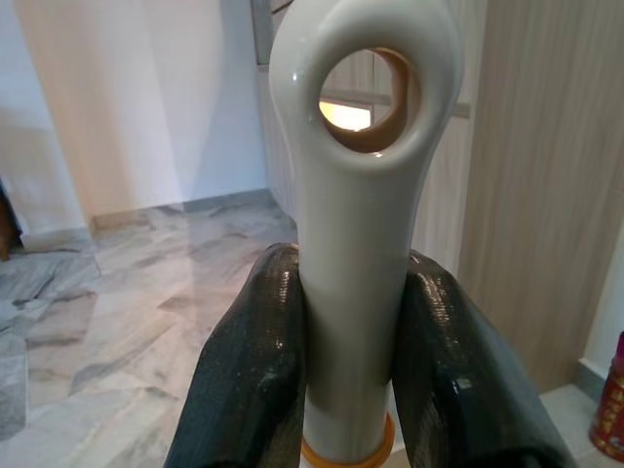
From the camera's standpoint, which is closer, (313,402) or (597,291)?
(313,402)

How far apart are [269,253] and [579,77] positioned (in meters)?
0.850

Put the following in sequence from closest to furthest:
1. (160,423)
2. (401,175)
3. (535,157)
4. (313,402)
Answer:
(401,175) → (313,402) → (535,157) → (160,423)

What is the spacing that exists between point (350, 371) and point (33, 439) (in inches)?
49.41

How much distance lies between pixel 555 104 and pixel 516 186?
16.0 centimetres

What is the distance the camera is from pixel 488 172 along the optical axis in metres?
0.721

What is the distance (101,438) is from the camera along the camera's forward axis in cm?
98.2

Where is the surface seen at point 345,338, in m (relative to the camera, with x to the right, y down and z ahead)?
(0.005, 0.019, 0.072)

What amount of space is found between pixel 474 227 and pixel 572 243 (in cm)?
27.3

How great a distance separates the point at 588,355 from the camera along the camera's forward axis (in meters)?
1.010

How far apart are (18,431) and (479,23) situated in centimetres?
137.8

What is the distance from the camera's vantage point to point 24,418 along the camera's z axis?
3.445 feet

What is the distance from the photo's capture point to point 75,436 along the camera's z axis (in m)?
0.989

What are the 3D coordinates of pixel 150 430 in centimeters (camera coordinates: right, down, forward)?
(-41.8, 49.6, 99.6)

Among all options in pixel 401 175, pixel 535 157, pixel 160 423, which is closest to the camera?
pixel 401 175

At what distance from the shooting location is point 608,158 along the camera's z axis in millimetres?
803

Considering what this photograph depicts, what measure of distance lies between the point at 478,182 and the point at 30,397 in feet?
4.253

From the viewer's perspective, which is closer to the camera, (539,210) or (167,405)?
(539,210)

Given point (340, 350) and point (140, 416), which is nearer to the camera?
point (340, 350)

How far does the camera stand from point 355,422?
8.6 cm

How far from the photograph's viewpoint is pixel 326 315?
0.233 feet

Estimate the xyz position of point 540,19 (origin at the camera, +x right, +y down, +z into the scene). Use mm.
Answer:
(365, -349, 645)

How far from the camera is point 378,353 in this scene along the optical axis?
0.077 m
